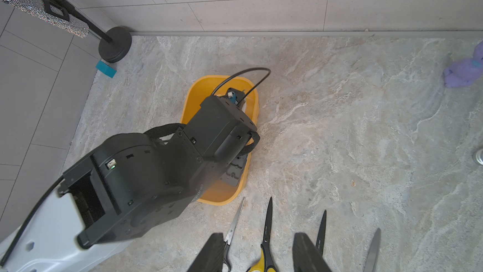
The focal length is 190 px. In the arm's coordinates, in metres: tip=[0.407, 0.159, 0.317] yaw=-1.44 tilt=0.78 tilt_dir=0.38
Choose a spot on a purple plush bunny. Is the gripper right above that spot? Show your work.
Purple plush bunny: at (474, 64)
Where the gripper would land: (294, 205)
Error right in the picture ~ 0.305 m
Error up in the picture ~ 0.214 m
Picture right, in the arm's axes = (cos(yaw), sin(yaw)) = (cos(-1.44), sin(-1.44)) = (0.130, -0.991)
Picture up, in the arm's axes = (-sin(yaw), cos(yaw)) = (0.991, 0.130)
Move = error right * picture right + error up * picture up = 0.305 * (0.130, -0.991) + 0.214 * (0.991, 0.130) = (0.252, -0.274) m
New position = tip + move = (0.407, 0.159) + (0.252, -0.274) = (0.659, -0.115) m
Distance to move = sqrt(0.252**2 + (-0.274)**2) = 0.372 m
Lined up (within 0.02 m)? 0.372 >= 0.02, so no
